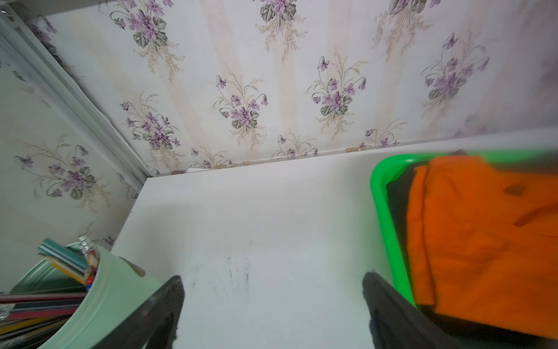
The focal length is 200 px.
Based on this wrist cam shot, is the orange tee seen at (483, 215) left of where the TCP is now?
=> no
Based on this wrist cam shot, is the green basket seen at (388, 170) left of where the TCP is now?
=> no
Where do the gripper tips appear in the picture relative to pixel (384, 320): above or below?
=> above
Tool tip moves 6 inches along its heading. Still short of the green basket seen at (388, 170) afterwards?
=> yes
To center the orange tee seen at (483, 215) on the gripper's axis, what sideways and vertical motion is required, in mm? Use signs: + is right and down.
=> (291, 85)
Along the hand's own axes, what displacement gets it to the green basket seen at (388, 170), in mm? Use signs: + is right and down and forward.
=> (183, 53, 222)
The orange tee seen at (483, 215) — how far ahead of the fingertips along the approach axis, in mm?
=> 155
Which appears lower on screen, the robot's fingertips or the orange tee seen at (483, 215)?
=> the robot's fingertips
